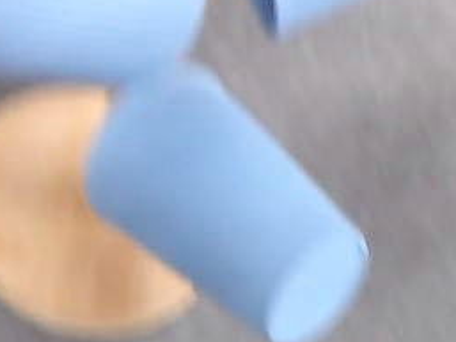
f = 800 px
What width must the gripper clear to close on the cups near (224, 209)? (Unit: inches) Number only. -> 2.7
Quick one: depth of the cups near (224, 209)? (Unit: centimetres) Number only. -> 31.3
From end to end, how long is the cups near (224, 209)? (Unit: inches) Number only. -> 5.1
